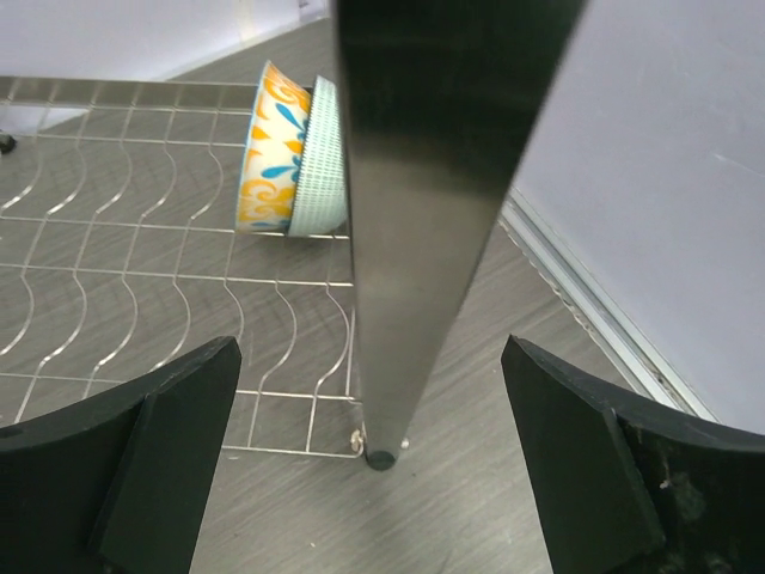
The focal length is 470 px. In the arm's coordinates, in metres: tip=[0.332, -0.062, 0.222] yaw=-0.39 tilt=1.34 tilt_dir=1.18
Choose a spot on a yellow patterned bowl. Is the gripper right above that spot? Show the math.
Yellow patterned bowl: pixel (282, 102)
Where the gripper would land: (380, 447)
Gap right in the image ≈ -0.056 m
Gap up in the image ≈ 0.181 m
Image right, in the arm's axes = (cos(yaw), sin(yaw)) = (cos(-0.39), sin(-0.39)) = (0.925, -0.380)
Image up, in the arm's axes = (-sin(yaw), cos(yaw)) = (0.380, 0.925)
Move = gap right × image right + gap up × image up = -0.056 × (0.925, -0.380) + 0.181 × (0.380, 0.925) = (0.017, 0.189) m
New position = tip + move = (0.332, -0.062) + (0.017, 0.189) = (0.349, 0.127) m
Distance to move = √(0.017² + 0.189²) = 0.190 m
Lined up (within 0.02 m)? 0.190 ≥ 0.02, so no
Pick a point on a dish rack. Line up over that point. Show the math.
Dish rack: pixel (126, 266)
Where the gripper would land: (380, 447)
Gap right in the image ≈ -0.216 m
Gap up in the image ≈ 0.148 m
Image right, in the arm's axes = (cos(yaw), sin(yaw)) = (cos(-0.39), sin(-0.39)) = (0.925, -0.380)
Image up, in the arm's axes = (-sin(yaw), cos(yaw)) = (0.380, 0.925)
Move = gap right × image right + gap up × image up = -0.216 × (0.925, -0.380) + 0.148 × (0.380, 0.925) = (-0.144, 0.219) m
New position = tip + move = (0.332, -0.062) + (-0.144, 0.219) = (0.188, 0.157) m
Distance to move = √((-0.144)² + 0.219²) = 0.262 m
Already lined up (within 0.02 m)? 0.262 ≥ 0.02, so no
